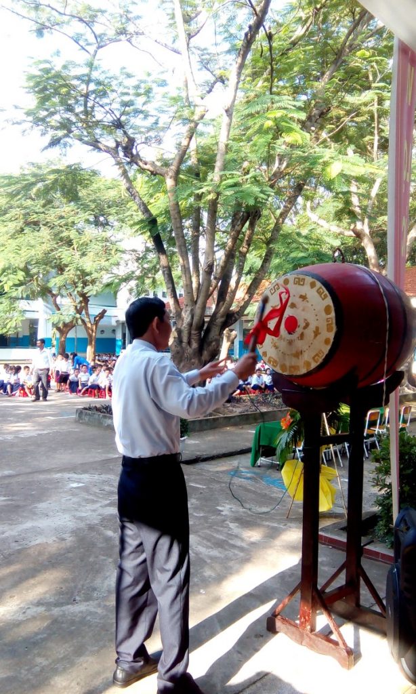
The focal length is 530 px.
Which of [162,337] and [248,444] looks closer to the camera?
[162,337]

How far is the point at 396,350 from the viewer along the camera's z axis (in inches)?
114

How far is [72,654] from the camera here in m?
2.88

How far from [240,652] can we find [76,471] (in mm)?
4428

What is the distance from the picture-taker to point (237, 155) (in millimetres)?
8852

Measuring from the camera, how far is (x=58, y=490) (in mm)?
6035

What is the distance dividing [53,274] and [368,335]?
20.0 m

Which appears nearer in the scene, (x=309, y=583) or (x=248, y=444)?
(x=309, y=583)

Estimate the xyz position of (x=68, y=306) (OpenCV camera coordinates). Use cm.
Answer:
(-576, -166, 2202)

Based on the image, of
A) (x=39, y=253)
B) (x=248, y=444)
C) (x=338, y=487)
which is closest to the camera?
(x=338, y=487)

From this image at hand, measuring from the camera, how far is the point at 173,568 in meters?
2.44

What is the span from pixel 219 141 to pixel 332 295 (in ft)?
23.2

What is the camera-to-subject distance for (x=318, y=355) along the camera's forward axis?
2.67m

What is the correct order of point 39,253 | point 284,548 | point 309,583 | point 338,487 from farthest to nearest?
point 39,253
point 338,487
point 284,548
point 309,583

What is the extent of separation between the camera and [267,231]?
1200 centimetres

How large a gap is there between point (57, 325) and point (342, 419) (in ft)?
58.5

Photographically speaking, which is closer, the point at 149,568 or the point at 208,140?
the point at 149,568

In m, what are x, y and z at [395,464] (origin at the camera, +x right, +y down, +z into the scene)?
(1.19, 0.75, 3.41)

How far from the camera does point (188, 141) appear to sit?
29.4ft

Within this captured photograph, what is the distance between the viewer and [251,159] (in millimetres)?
8570

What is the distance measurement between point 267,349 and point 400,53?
183 cm

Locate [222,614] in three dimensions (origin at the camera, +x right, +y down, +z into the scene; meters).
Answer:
(0.09, 1.66, 3.33)

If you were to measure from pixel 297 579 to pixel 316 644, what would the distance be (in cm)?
96
